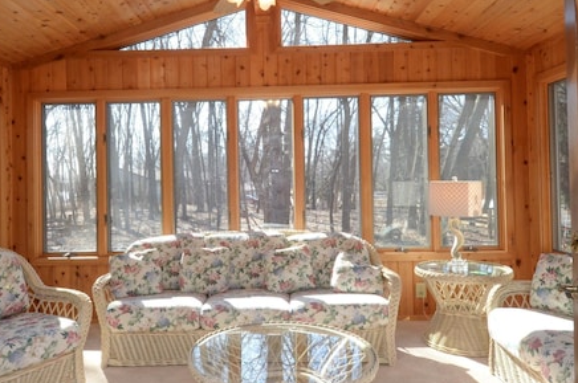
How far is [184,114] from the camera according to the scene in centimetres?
444

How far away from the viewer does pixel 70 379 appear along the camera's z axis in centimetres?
293

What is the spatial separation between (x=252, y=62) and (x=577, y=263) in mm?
3391

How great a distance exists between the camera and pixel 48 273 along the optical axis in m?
4.37

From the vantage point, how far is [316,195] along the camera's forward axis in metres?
4.51

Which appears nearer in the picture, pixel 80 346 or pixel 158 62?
pixel 80 346

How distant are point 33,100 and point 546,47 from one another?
4.58 m

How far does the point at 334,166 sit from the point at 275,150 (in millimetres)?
576

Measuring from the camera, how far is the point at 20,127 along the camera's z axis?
4.32 metres

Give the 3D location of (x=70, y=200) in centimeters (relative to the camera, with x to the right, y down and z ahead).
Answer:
(-207, 9, 442)

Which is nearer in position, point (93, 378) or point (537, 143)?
point (93, 378)

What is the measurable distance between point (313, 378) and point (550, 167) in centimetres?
301

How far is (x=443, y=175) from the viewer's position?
14.8 ft

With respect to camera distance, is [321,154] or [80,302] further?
[321,154]

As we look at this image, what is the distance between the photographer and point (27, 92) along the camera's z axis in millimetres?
4326

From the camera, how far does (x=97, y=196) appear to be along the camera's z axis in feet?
14.4

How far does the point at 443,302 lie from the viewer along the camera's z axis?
3.85m

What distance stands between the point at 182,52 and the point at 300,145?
1408mm

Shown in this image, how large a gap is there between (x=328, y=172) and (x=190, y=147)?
1.31 metres

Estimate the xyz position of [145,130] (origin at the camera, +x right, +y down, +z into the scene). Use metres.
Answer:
(-1.36, -0.58, 4.43)

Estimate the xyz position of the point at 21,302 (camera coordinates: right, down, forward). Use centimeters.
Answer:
(-178, 74, 311)
